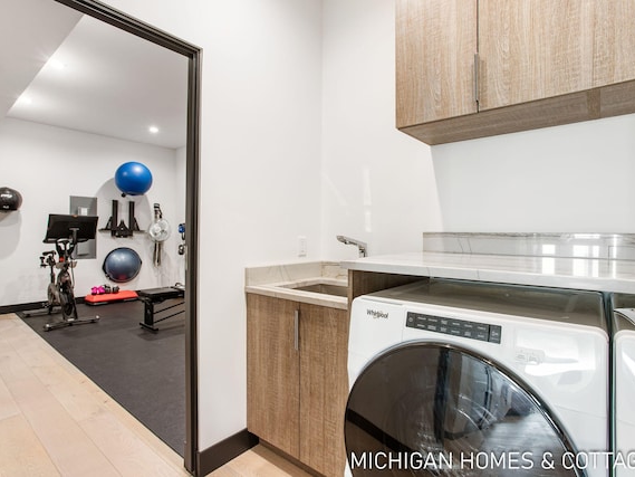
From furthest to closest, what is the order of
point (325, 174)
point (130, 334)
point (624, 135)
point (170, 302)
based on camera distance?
point (170, 302) > point (130, 334) > point (325, 174) > point (624, 135)

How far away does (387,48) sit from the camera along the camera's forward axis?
1.98 metres

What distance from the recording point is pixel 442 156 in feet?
5.83

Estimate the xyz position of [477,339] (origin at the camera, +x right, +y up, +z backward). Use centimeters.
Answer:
(40, -25, -84)

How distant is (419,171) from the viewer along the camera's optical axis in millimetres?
1862

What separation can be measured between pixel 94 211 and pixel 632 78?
6.52m

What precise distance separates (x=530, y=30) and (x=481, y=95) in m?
0.24

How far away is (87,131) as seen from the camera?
5.50 m

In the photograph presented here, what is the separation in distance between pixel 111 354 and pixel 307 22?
3274mm

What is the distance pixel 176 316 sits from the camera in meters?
4.56

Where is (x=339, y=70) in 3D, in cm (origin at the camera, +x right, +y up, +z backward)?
(15, 111, -221)

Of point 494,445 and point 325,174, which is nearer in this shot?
point 494,445

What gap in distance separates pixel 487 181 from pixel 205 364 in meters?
1.65

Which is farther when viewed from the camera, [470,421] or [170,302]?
[170,302]

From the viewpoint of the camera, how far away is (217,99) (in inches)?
66.2

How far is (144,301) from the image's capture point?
3.90m

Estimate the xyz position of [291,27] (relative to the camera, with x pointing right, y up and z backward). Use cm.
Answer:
(-16, 132, -210)

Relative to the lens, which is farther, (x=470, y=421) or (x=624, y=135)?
(x=624, y=135)

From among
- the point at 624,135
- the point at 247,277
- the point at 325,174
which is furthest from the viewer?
the point at 325,174

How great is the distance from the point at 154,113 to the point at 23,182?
224cm

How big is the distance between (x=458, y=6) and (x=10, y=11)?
8.48 ft

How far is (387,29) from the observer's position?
1974 mm

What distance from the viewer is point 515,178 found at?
5.14ft
